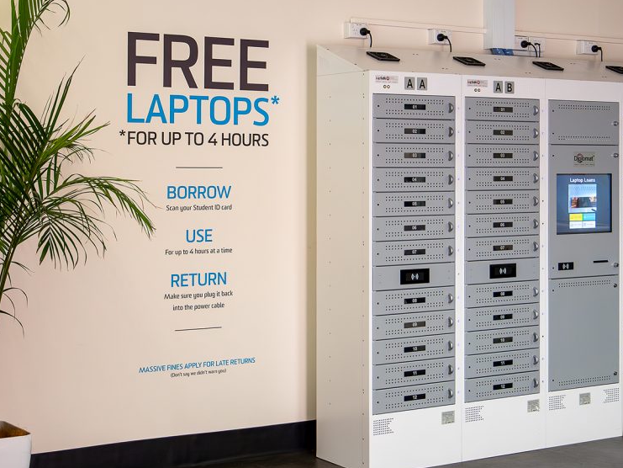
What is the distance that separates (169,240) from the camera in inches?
204

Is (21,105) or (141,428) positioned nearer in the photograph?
(21,105)

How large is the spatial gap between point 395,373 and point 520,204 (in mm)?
1242

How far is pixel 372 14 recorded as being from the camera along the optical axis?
5777 mm

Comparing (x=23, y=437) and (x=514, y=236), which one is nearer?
(x=23, y=437)

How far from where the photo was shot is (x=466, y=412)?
540 cm

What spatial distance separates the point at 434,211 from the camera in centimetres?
531

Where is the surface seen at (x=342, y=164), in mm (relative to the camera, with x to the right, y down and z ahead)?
(168, -375, 5291)

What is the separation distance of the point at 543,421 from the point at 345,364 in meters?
1.27

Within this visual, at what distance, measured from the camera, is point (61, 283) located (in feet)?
16.0

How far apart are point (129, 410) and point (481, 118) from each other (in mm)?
2467

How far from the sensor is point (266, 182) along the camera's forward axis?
5.47 m

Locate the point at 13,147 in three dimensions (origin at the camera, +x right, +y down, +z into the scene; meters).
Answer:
(-1.29, -0.37, 4.23)

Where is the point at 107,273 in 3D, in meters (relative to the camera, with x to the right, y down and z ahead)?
(-1.05, 0.20, 5.01)

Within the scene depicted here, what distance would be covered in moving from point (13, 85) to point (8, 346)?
132 cm

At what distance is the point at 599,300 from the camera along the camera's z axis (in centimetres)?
589

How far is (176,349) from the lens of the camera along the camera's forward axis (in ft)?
17.1

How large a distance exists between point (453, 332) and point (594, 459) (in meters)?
1.07

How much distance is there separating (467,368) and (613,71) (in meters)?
2.17

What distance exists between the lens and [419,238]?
5.27m
